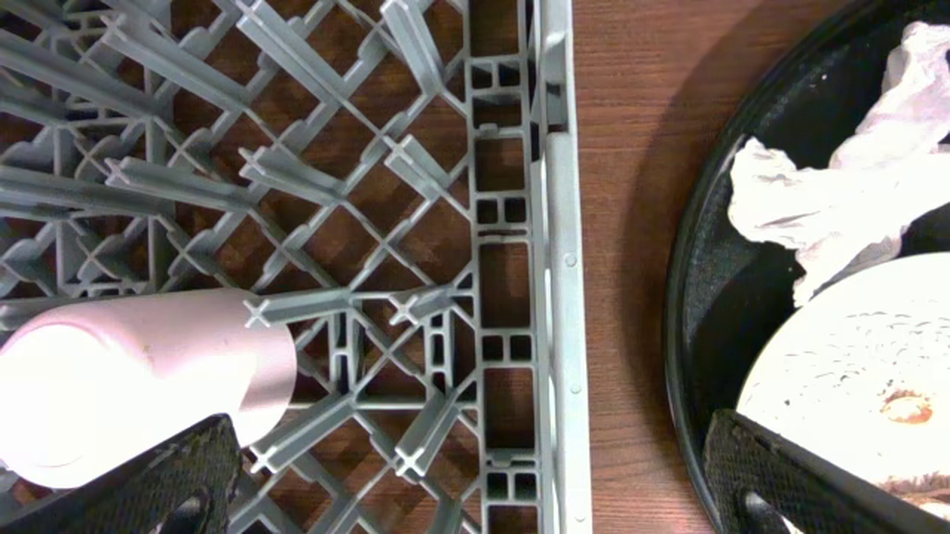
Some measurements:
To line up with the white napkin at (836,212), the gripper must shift right.
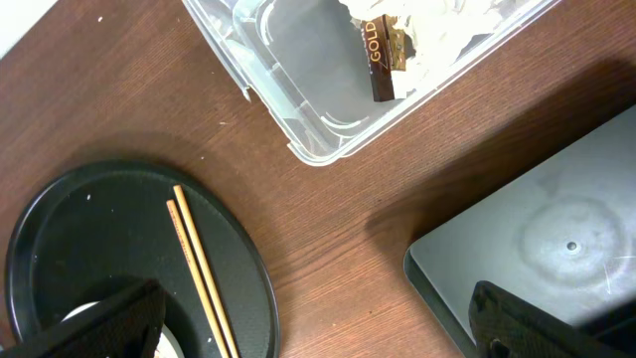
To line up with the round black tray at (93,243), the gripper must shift left.
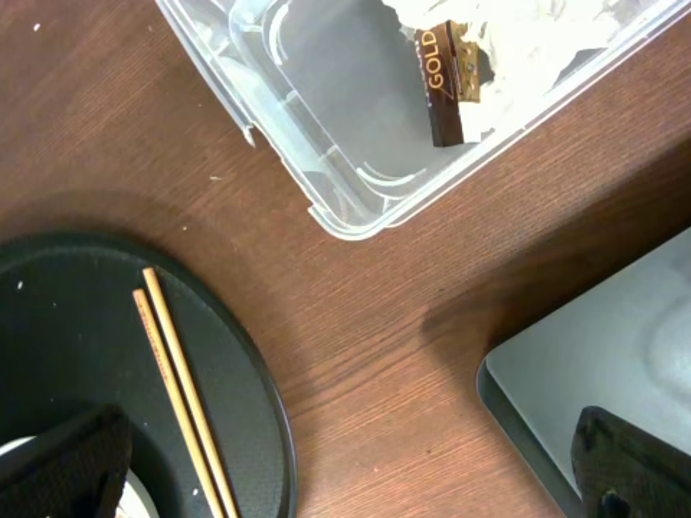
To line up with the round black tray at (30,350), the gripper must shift left.
